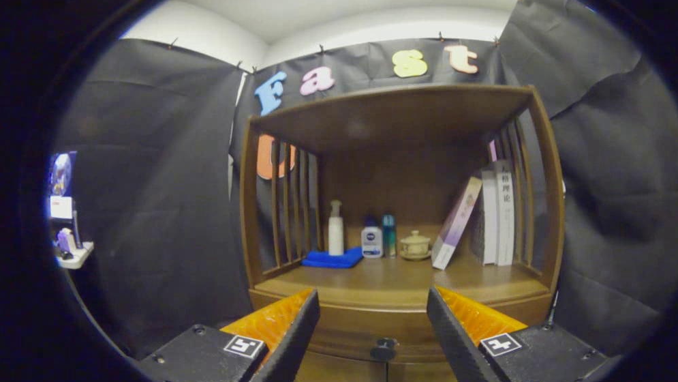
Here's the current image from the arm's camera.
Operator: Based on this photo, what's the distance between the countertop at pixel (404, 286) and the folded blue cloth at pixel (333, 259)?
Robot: About 22.3 cm
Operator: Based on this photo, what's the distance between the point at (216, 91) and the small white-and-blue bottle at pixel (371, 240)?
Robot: About 142.2 cm
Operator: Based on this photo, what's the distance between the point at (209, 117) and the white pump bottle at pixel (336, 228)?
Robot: About 113.3 cm
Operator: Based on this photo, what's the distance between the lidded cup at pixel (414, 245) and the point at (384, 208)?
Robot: About 16.5 cm
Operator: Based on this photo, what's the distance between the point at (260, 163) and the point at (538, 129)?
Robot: About 119.0 cm
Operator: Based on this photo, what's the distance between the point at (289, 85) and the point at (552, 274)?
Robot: About 154.3 cm
